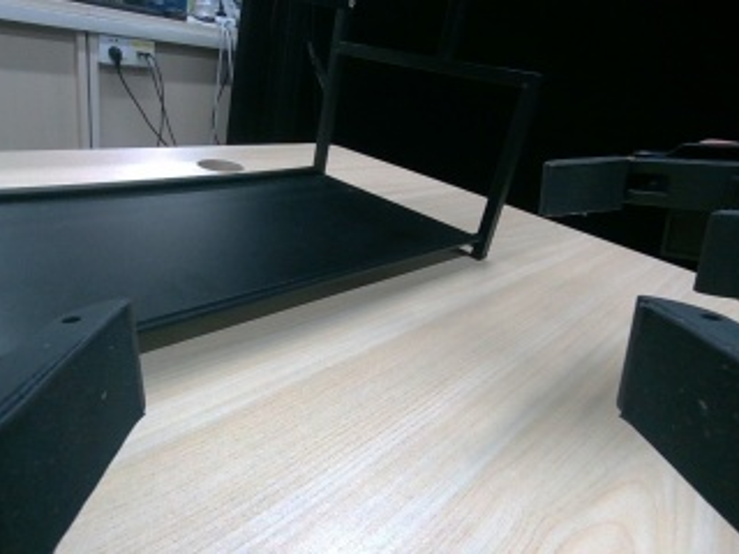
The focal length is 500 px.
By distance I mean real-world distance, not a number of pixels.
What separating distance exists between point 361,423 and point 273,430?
0.04 meters

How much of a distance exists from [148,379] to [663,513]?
0.706 ft

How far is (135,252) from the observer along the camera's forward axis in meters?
0.30

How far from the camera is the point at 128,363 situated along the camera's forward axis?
0.08 metres

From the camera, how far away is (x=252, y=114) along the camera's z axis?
146.1cm

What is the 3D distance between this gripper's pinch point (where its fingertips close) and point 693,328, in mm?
58

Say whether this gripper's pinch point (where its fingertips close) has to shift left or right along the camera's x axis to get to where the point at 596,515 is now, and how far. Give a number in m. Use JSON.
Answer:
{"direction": "right", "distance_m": 0.083}

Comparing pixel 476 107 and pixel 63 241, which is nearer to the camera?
pixel 63 241

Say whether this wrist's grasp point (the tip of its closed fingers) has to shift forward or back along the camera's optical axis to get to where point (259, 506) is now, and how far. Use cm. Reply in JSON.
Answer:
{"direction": "forward", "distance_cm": 5.0}

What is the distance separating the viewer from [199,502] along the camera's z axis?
0.524 feet

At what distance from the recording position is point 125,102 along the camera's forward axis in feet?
5.13

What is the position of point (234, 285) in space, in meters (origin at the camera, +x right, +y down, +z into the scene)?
(-0.078, 0.005, 0.285)

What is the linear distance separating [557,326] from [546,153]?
848mm

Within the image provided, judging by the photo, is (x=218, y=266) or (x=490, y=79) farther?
(x=490, y=79)

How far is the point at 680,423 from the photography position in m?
0.09

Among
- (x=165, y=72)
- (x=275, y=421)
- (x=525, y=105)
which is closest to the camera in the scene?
(x=275, y=421)

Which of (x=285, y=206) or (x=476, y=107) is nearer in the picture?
(x=285, y=206)

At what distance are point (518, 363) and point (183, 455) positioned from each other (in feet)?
0.62

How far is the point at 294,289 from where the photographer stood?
286 millimetres

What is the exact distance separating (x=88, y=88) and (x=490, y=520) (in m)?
1.70

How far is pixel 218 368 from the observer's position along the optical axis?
8.91 inches

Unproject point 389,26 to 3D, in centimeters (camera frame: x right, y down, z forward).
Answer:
(5.1, -67.0, 134.3)

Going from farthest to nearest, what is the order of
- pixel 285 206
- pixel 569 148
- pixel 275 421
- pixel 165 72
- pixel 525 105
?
pixel 165 72 → pixel 569 148 → pixel 285 206 → pixel 525 105 → pixel 275 421

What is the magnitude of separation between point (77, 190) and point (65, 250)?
9.7 centimetres

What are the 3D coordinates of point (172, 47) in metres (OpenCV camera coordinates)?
(-0.646, -0.752, 1.598)

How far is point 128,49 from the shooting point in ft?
4.92

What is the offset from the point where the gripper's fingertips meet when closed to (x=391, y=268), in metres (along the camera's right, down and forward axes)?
(0.013, -0.014, 0.267)
